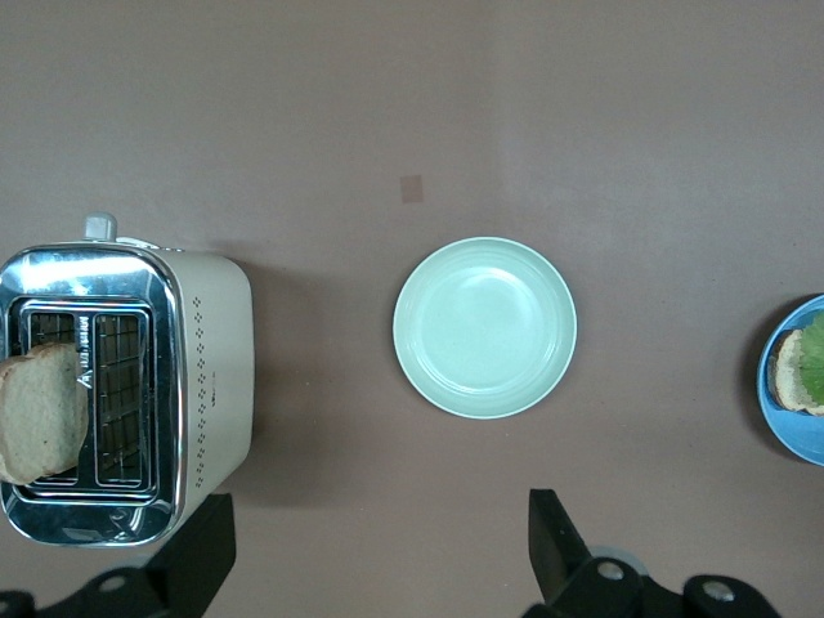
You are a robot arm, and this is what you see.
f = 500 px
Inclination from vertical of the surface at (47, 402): 28 degrees
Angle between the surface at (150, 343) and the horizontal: 1 degree
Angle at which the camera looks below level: 87 degrees
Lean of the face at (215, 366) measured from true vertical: 0 degrees
